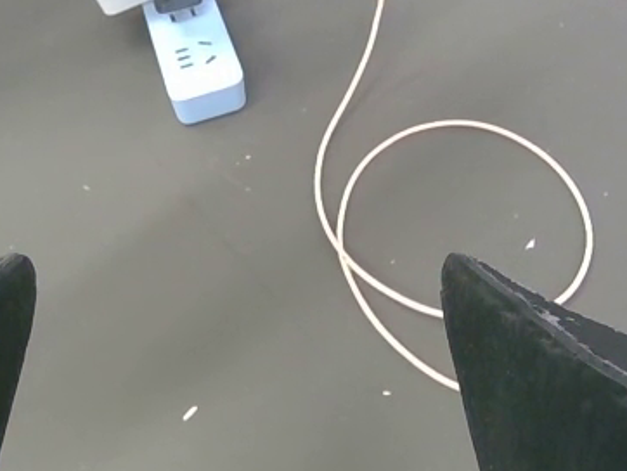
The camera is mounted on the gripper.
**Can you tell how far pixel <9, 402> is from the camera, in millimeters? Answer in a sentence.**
Pixel <9, 402> sits 131 mm from the camera.

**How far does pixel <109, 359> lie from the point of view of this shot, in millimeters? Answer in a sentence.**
The camera is separated from pixel <109, 359> by 327 mm.

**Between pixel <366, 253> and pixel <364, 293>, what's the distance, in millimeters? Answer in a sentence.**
The distance separating pixel <366, 253> and pixel <364, 293> is roughly 22 mm.

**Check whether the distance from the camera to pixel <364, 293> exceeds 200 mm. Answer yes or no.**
yes

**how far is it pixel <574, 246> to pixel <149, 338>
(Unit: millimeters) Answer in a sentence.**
Taking depth into account, pixel <574, 246> and pixel <149, 338> are 215 mm apart.

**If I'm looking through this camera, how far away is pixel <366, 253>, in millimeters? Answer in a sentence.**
The distance between the lens and pixel <366, 253> is 351 mm.

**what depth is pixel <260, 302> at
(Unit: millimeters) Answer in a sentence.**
Pixel <260, 302> sits 340 mm from the camera.

